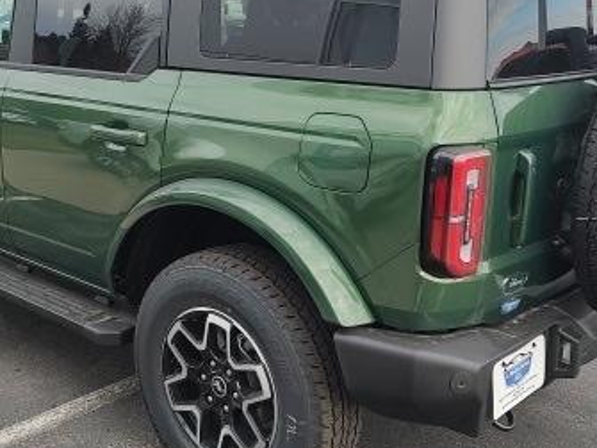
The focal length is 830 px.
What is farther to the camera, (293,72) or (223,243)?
(223,243)

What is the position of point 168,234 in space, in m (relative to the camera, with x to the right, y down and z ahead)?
(-0.47, 0.04, 2.98)

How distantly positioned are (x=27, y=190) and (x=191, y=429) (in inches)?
47.3

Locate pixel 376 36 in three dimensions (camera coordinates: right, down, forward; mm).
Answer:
(216, -518, 2307)

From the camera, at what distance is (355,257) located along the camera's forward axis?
2.32m

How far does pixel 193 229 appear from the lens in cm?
299

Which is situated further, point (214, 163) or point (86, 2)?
point (86, 2)

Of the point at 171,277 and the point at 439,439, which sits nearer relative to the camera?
the point at 171,277

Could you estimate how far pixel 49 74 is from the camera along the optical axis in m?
3.16

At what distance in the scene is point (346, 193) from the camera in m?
2.27

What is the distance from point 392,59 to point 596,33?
0.92 m

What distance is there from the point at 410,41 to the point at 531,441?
5.67 feet

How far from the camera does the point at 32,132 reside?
3.18 metres

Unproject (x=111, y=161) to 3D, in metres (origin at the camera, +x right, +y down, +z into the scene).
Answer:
(-0.66, -0.22, 2.90)

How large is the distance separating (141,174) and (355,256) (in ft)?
2.89

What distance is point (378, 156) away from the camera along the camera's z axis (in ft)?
7.22

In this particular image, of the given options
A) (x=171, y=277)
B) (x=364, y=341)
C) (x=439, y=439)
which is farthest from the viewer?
(x=439, y=439)

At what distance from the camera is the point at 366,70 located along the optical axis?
2.30m

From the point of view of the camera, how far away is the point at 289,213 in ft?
7.94

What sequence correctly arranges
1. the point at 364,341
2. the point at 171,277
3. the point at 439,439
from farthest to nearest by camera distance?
the point at 439,439
the point at 171,277
the point at 364,341

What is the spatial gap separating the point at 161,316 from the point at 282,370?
54 cm

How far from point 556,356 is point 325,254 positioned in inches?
30.8

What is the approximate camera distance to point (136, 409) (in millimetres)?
3326
